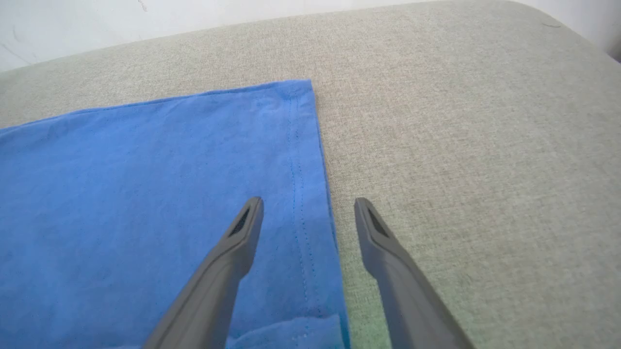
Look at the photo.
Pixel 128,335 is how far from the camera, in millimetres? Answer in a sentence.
The range from the camera to pixel 128,335 is 98 mm.

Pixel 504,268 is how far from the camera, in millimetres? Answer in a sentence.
The range from the camera to pixel 504,268 is 110 mm.

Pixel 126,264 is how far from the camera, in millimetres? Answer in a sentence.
The range from the camera to pixel 126,264 is 113 mm.

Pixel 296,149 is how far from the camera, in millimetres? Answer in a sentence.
The range from the camera to pixel 296,149 is 143 mm.

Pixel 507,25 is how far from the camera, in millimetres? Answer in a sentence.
The range from the camera to pixel 507,25 is 245 mm.

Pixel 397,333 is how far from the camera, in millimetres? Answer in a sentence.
The range from the camera to pixel 397,333 is 63 mm.

